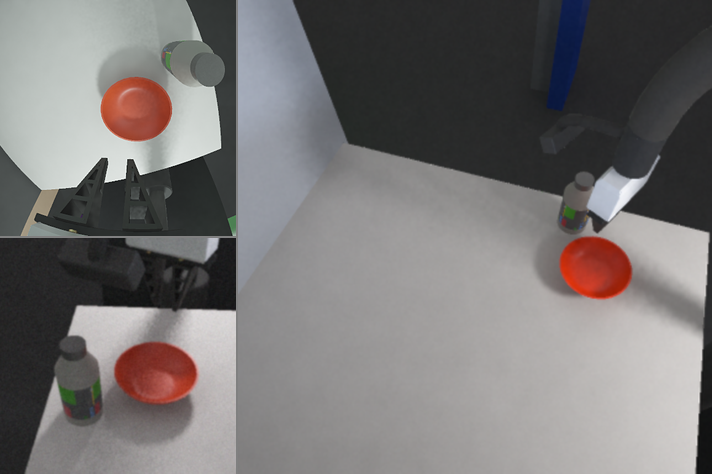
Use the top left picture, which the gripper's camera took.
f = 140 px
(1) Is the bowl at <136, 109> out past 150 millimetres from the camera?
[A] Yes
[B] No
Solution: A
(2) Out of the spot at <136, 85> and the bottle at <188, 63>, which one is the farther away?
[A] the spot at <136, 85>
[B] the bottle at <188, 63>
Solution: A
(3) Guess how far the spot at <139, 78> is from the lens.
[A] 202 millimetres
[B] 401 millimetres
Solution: A
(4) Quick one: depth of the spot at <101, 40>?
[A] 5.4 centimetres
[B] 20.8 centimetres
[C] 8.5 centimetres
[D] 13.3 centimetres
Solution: B
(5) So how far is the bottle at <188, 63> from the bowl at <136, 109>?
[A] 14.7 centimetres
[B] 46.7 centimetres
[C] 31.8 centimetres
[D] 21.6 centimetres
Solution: A
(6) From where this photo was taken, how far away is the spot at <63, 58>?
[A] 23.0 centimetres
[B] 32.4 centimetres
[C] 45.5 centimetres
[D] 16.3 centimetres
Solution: A
